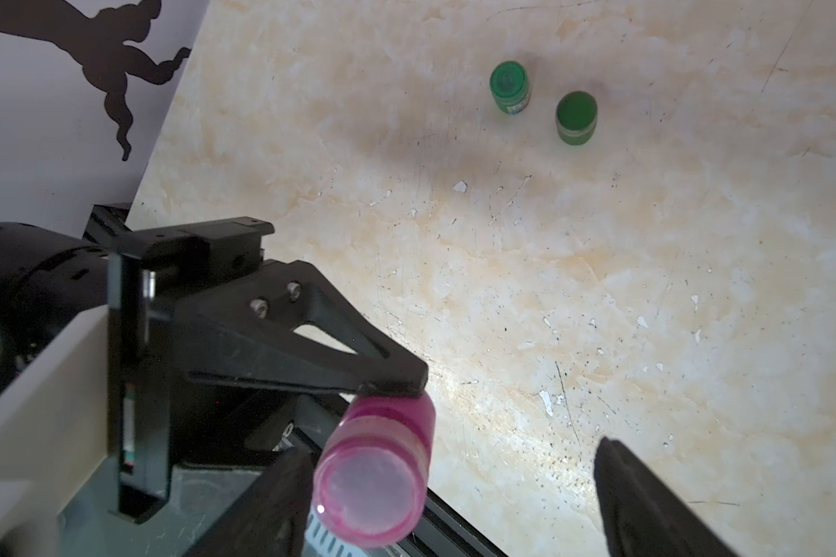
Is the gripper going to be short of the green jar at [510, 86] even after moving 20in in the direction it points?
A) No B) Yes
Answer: A) No
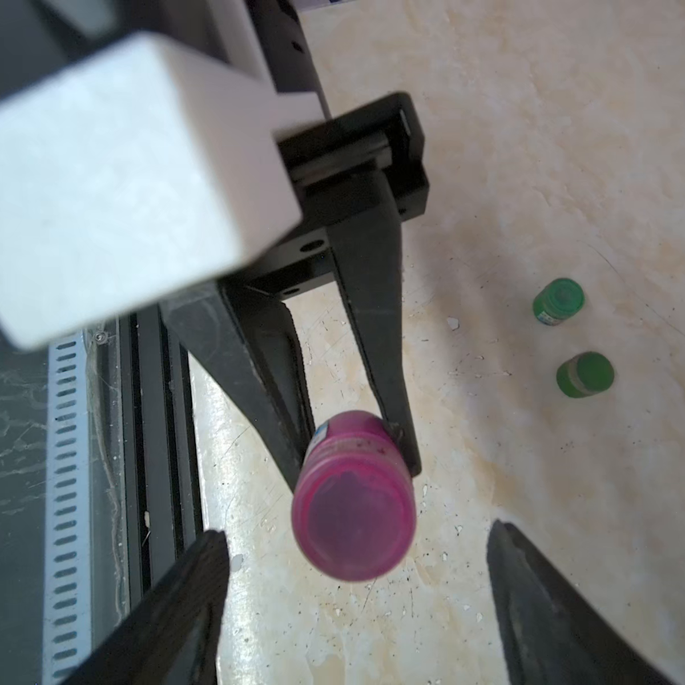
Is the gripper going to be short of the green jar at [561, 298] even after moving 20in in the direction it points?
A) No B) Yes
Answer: A) No
